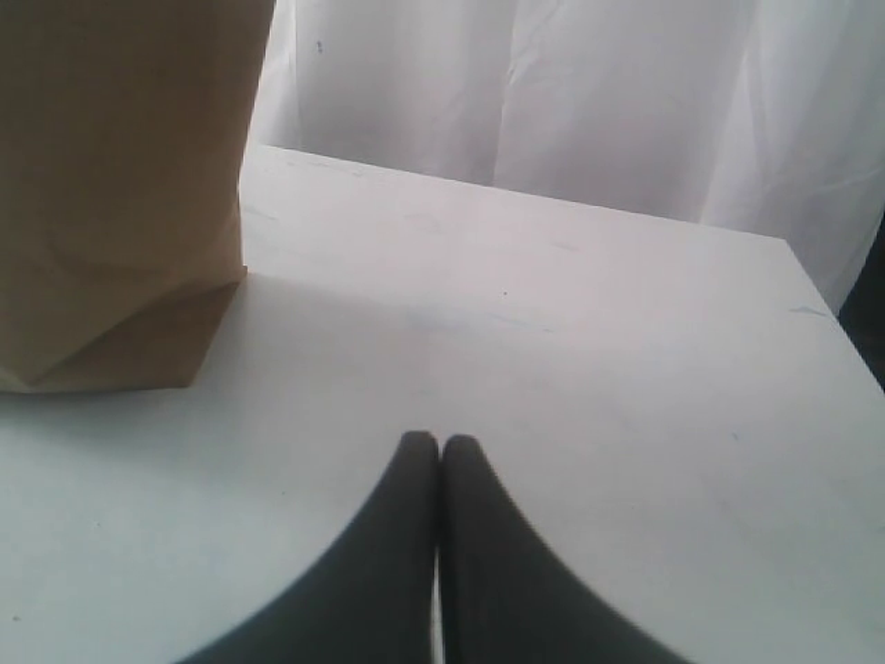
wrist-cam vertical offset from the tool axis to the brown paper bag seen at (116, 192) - up: 1.0 cm
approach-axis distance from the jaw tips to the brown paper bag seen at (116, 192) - 21.2 cm
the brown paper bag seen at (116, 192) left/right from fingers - left: 14.5 cm
